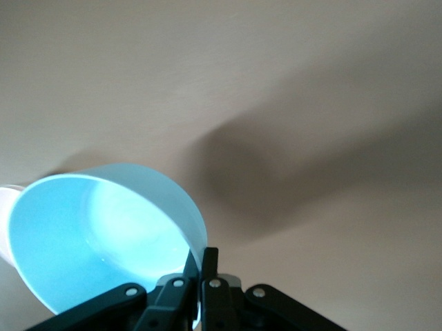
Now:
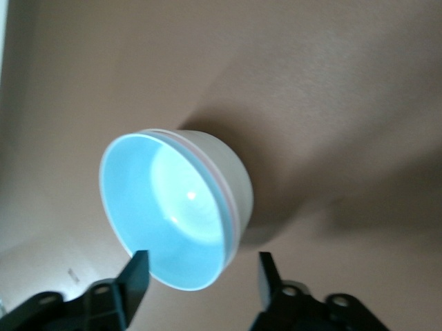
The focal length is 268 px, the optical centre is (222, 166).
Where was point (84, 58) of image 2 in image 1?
out of view
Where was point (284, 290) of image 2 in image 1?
on the gripper
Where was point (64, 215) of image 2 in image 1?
out of view
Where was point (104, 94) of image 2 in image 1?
out of view
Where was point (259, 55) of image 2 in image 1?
[99, 156]
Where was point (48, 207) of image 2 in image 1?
out of view
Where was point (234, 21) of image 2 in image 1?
[86, 132]
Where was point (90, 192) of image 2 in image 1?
out of view
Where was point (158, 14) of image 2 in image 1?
[37, 106]
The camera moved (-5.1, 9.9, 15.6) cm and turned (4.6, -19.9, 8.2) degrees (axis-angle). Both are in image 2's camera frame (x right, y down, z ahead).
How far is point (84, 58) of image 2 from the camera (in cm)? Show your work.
In image 1: out of view, so can't triangulate
Depth by eye ≈ 26.8 cm
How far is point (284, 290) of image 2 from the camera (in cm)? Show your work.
In image 1: it moves with the camera, so can't triangulate
Depth by eye ≈ 11.2 cm
